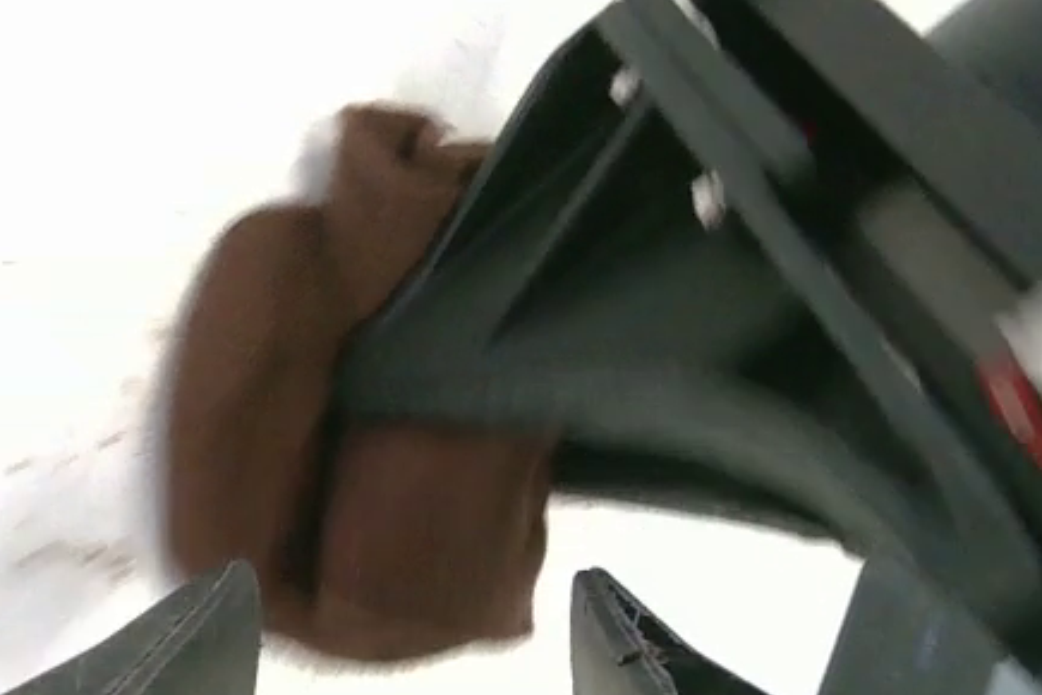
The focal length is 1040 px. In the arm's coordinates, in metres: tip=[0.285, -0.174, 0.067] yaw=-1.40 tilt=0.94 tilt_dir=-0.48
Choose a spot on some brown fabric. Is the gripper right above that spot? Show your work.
Brown fabric: at (379, 514)
Spot straight below the gripper: (256, 523)
Gap right in the image ~ 0.015 m
Gap up in the image ~ 0.003 m
Image right, in the arm's axes = (cos(yaw), sin(yaw)) = (cos(-1.40), sin(-1.40)) = (0.170, -0.985)
Image up, in the arm's axes = (-sin(yaw), cos(yaw)) = (0.985, 0.170)
Move = gap right * image right + gap up * image up = 0.015 * (0.170, -0.985) + 0.003 * (0.985, 0.170) = (0.006, -0.014) m
New position = tip + move = (0.285, -0.174) + (0.006, -0.014) = (0.291, -0.188) m
Length of the move = sqrt(0.006**2 + (-0.014)**2) = 0.015 m
Lined up (within 0.02 m)? 0.015 < 0.02, so yes
